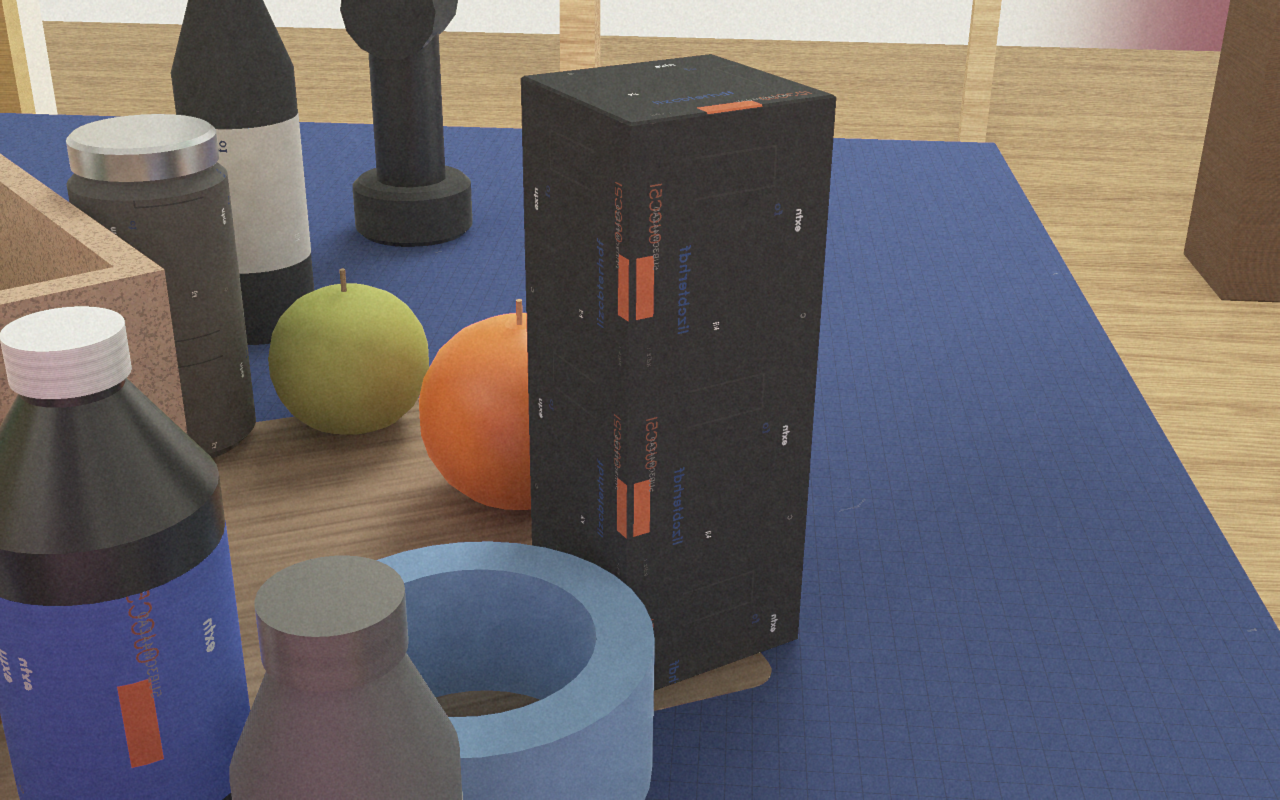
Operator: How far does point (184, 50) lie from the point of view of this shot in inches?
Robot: 27.2 inches
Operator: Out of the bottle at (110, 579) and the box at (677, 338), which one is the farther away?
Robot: the box
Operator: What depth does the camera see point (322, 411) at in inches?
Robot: 24.5 inches
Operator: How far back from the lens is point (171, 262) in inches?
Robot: 22.8 inches
